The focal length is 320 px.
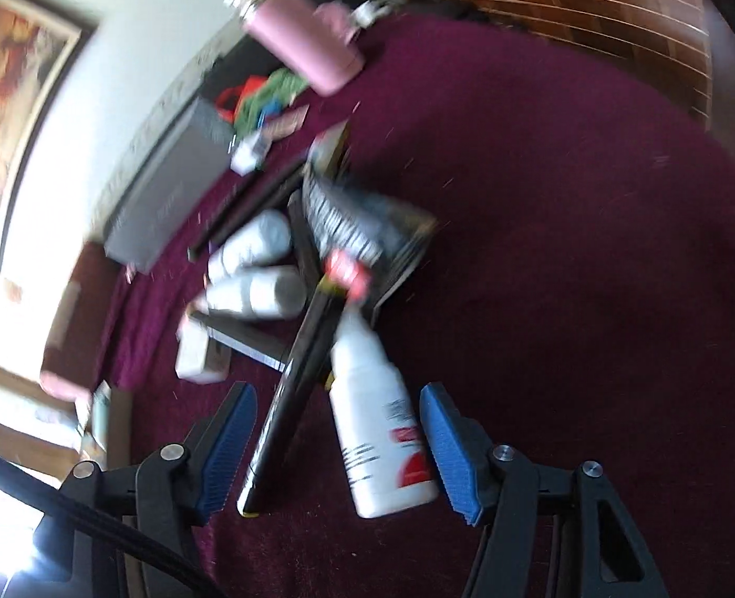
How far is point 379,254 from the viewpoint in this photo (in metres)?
0.140

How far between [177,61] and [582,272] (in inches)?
68.20

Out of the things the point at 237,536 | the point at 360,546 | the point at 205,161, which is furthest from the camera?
the point at 205,161

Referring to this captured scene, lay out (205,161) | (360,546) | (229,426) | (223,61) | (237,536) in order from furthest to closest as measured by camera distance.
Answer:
(223,61), (205,161), (237,536), (360,546), (229,426)

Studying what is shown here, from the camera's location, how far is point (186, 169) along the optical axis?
1.283ft

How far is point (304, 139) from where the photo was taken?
305 mm

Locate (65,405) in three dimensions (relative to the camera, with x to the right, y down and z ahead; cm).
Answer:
(-299.5, 106.5, 203.1)

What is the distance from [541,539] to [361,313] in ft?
0.408

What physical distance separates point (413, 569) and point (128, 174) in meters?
1.941

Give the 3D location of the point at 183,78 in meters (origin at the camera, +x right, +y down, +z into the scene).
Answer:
(-0.847, -1.080, 1.094)

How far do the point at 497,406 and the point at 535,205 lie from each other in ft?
0.299

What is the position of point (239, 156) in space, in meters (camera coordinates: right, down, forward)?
(-0.152, -0.175, 0.346)

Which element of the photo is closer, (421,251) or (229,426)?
(229,426)

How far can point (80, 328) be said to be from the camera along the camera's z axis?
3.581 ft

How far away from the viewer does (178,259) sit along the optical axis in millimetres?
394

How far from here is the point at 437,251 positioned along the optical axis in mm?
157

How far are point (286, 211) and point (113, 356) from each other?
477mm

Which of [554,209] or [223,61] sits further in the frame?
[223,61]

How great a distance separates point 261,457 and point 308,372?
51mm

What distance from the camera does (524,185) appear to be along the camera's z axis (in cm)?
14.1

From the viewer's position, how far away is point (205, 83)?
1.066 m

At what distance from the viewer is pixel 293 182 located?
9.94 inches

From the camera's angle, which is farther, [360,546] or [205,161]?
[205,161]
